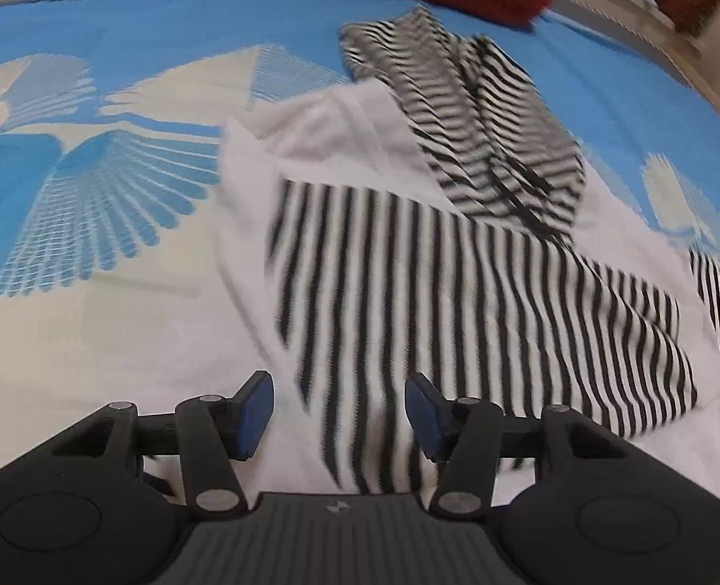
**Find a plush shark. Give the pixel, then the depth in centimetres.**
Not visible.

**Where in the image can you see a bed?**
75,299

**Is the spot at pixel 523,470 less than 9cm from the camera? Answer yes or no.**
No.

